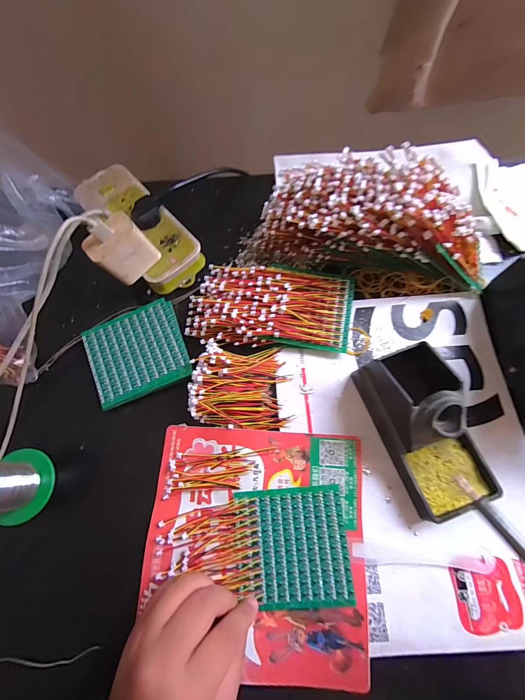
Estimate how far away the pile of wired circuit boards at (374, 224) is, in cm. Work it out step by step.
Endpoints: (236, 258), (481, 284)
Real size ≈ 26.8 cm
Size in pixels = sqrt((481 - 236)^2 + (284 - 258)^2) = 246 px
Focal length ≈ 300 px
Depth = focal length * real size / size in pixels = 300 * 26.8 / 246 = 32.7 cm
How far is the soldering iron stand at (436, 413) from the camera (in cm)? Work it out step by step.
Endpoints: (392, 353), (468, 509)
Real size ≈ 15.6 cm
Size in pixels = sqrt((468 - 392)^2 + (509 - 353)^2) = 174 px
Depth = focal length * real size / size in pixels = 300 * 15.6 / 174 = 26.9 cm
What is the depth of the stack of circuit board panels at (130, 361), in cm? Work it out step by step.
Endpoints: (91, 373), (183, 336)
Real size ≈ 10.8 cm
Size in pixels = sqrt((183 - 91)^2 + (373 - 336)^2) = 99 px
Depth = focal length * real size / size in pixels = 300 * 10.8 / 99 = 32.7 cm
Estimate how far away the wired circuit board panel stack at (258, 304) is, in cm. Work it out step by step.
Endpoints: (190, 300), (351, 311)
Real size ≈ 18.2 cm
Size in pixels = sqrt((351 - 190)^2 + (311 - 300)^2) = 161 px
Depth = focal length * real size / size in pixels = 300 * 18.2 / 161 = 33.9 cm
